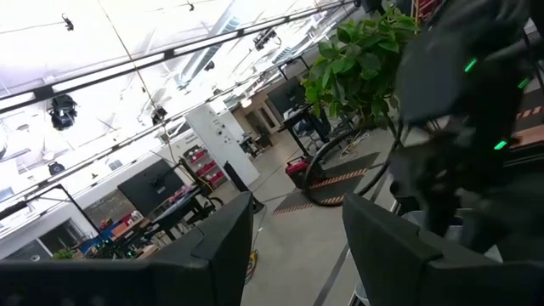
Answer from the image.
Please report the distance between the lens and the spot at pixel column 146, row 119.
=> I'd estimate 468.2 cm.
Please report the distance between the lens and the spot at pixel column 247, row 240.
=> I'd estimate 9.2 cm.
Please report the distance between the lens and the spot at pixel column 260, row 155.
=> I'd estimate 561.6 cm.
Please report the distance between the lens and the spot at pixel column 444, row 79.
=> I'd estimate 21.9 cm.
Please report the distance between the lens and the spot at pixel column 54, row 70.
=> I'd estimate 308.1 cm.
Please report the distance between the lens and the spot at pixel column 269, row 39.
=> I'd estimate 503.5 cm.
